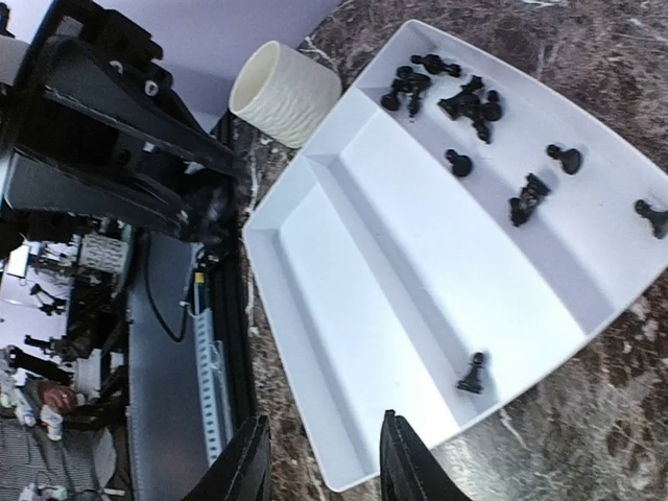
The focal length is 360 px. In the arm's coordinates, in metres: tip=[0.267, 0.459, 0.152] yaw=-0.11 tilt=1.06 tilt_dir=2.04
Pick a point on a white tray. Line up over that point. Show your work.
White tray: pixel (395, 270)
Where the gripper would land: (486, 399)
Error right in the picture ≈ -0.060 m
Error up in the picture ≈ 0.094 m
Picture right, in the arm's axes = (cos(yaw), sin(yaw)) = (cos(-0.11), sin(-0.11)) = (0.994, -0.110)
Picture up, in the arm's axes = (-sin(yaw), cos(yaw)) = (0.110, 0.994)
Move = error right × picture right + error up × picture up = -0.060 × (0.994, -0.110) + 0.094 × (0.110, 0.994) = (-0.049, 0.100) m
New position = tip + move = (0.267, 0.459) + (-0.049, 0.100) = (0.218, 0.559) m
Length of the move = √((-0.049)² + 0.100²) = 0.111 m
Already lined up (within 0.02 m)? 0.111 ≥ 0.02, so no
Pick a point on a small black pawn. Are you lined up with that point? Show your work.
Small black pawn: pixel (571, 157)
Where the gripper would land: (486, 399)
Error right in the picture ≈ 0.080 m
Error up in the picture ≈ 0.125 m
Picture right, in the arm's axes = (cos(yaw), sin(yaw)) = (cos(-0.11), sin(-0.11)) = (0.994, -0.110)
Picture up, in the arm's axes = (-sin(yaw), cos(yaw)) = (0.110, 0.994)
Move = error right × picture right + error up × picture up = 0.080 × (0.994, -0.110) + 0.125 × (0.110, 0.994) = (0.093, 0.115) m
New position = tip + move = (0.267, 0.459) + (0.093, 0.115) = (0.360, 0.574) m
Length of the move = √(0.093² + 0.115²) = 0.148 m
Lined up (within 0.02 m)? 0.148 ≥ 0.02, so no
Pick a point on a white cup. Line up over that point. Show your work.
White cup: pixel (284, 93)
Where the gripper would land: (486, 399)
Error right in the picture ≈ -0.121 m
Error up in the picture ≈ 0.269 m
Picture right, in the arm's axes = (cos(yaw), sin(yaw)) = (cos(-0.11), sin(-0.11)) = (0.994, -0.110)
Picture up, in the arm's axes = (-sin(yaw), cos(yaw)) = (0.110, 0.994)
Move = error right × picture right + error up × picture up = -0.121 × (0.994, -0.110) + 0.269 × (0.110, 0.994) = (-0.091, 0.281) m
New position = tip + move = (0.267, 0.459) + (-0.091, 0.281) = (0.176, 0.740) m
Length of the move = √((-0.091)² + 0.281²) = 0.295 m
Already lined up (within 0.02 m)? 0.295 ≥ 0.02, so no
